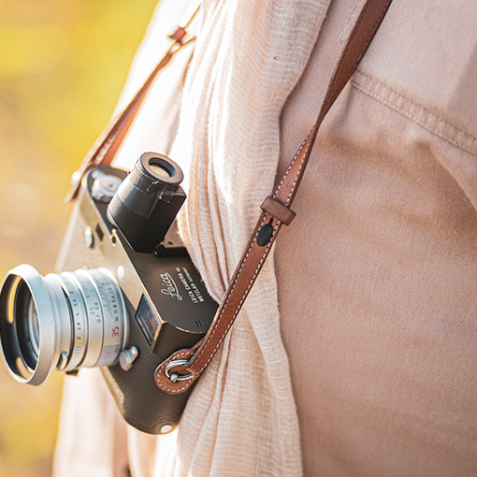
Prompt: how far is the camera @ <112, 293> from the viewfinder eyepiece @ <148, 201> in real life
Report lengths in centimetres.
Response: 5.6 cm.

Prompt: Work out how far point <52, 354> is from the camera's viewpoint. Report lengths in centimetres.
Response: 31.0 cm.

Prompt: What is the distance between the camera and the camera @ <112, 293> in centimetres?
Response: 32.8 cm.

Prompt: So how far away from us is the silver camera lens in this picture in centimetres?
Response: 31.1 cm.

